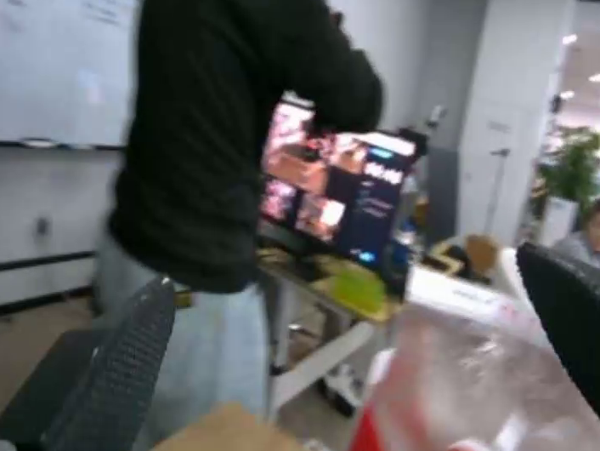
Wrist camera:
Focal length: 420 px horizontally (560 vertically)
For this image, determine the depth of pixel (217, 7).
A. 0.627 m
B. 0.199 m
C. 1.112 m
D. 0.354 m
A
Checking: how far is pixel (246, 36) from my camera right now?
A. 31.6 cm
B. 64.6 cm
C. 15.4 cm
B
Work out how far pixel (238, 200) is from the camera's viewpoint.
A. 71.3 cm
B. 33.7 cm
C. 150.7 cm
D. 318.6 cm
A
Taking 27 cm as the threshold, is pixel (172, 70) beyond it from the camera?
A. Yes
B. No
A
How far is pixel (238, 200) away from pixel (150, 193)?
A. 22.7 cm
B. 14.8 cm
B
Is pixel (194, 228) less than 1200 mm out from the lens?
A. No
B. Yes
B
